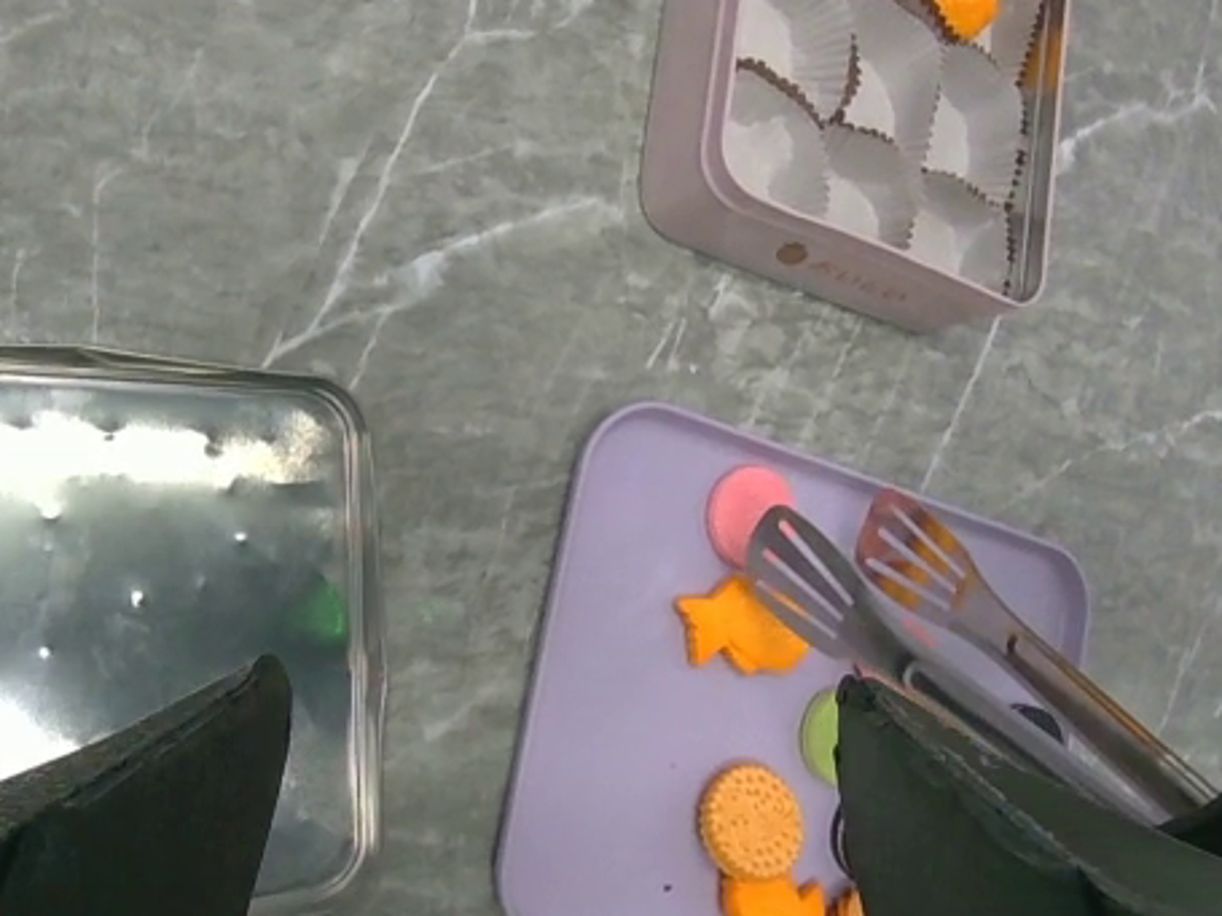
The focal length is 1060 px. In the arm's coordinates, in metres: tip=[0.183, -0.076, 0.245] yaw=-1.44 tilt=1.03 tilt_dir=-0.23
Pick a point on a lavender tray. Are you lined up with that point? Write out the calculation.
Lavender tray: pixel (608, 882)
Spot straight below the gripper: (234, 645)
Gap right in the image ≈ 0.146 m
Gap up in the image ≈ -0.095 m
Image right, in the arm's axes = (cos(yaw), sin(yaw)) = (cos(-1.44), sin(-1.44)) = (0.130, -0.991)
Image up, in the arm's axes = (-sin(yaw), cos(yaw)) = (0.991, 0.130)
Move = gap right × image right + gap up × image up = 0.146 × (0.130, -0.991) + (-0.095) × (0.991, 0.130) = (-0.075, -0.157) m
Target = tip + move = (0.183, -0.076) + (-0.075, -0.157) = (0.108, -0.233) m
Distance to move = √((-0.075)² + (-0.157)²) = 0.174 m
Lined up (within 0.02 m)? 0.174 ≥ 0.02, so no
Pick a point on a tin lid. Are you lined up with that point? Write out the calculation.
Tin lid: pixel (17, 546)
Spot straight below the gripper: (234, 645)
Gap right in the image ≈ -0.067 m
Gap up in the image ≈ 0.030 m
Image right, in the arm's axes = (cos(yaw), sin(yaw)) = (cos(-1.44), sin(-1.44)) = (0.130, -0.991)
Image up, in the arm's axes = (-sin(yaw), cos(yaw)) = (0.991, 0.130)
Move = gap right × image right + gap up × image up = -0.067 × (0.130, -0.991) + 0.030 × (0.991, 0.130) = (0.021, 0.070) m
Target = tip + move = (0.183, -0.076) + (0.021, 0.070) = (0.204, -0.006) m
Distance to move = √(0.021² + 0.070²) = 0.073 m
Lined up (within 0.02 m)? 0.073 ≥ 0.02, so no
